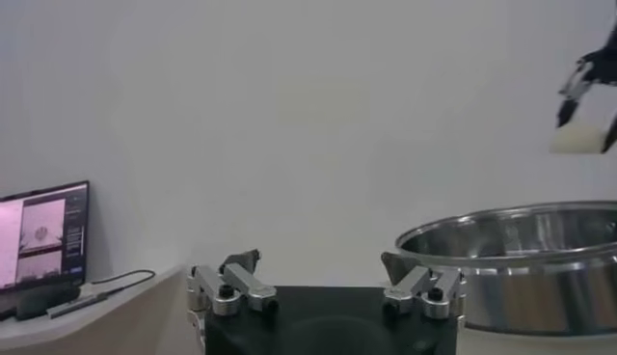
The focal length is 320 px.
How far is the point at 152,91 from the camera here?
81.9 centimetres

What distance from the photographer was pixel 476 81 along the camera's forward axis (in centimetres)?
71.7

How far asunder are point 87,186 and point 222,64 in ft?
1.541

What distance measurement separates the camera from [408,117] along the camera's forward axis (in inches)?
28.95

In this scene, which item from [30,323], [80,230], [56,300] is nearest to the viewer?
[30,323]

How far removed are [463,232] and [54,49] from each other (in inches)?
43.54

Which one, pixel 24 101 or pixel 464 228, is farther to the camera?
pixel 24 101

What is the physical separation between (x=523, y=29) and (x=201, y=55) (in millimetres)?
764

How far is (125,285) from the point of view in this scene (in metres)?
0.626

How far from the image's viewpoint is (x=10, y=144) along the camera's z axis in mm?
861

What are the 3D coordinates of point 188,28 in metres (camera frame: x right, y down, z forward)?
(-0.312, -0.386, 0.811)

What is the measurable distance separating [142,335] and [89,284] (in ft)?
0.702

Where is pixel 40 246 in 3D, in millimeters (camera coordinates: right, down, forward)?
(-669, 167, 779)

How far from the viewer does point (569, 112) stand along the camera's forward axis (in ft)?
1.610

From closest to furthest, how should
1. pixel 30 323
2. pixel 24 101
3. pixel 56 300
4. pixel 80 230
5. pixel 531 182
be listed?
pixel 30 323
pixel 56 300
pixel 531 182
pixel 80 230
pixel 24 101

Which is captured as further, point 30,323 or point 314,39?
point 314,39

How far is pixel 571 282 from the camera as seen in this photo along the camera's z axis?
27.8 centimetres

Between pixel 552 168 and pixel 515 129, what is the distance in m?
0.116

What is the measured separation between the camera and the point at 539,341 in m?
0.290

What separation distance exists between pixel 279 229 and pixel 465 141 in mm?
476

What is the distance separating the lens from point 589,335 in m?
0.274

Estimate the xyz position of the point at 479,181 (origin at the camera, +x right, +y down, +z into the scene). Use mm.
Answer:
(382, 7, 711)

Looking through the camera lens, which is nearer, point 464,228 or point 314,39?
point 464,228
